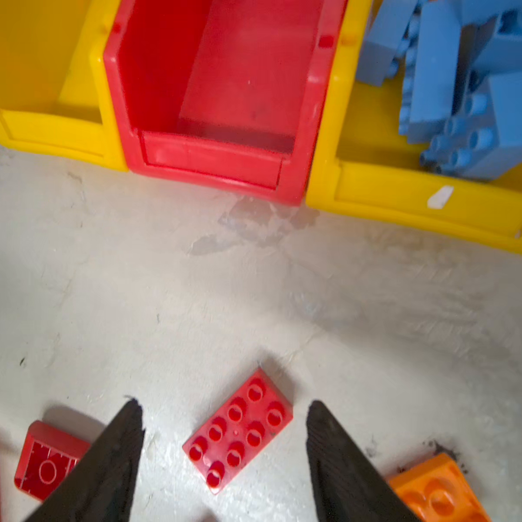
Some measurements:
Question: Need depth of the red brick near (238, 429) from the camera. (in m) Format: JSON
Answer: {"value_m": 0.178}

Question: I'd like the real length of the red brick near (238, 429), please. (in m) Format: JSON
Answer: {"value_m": 0.068}

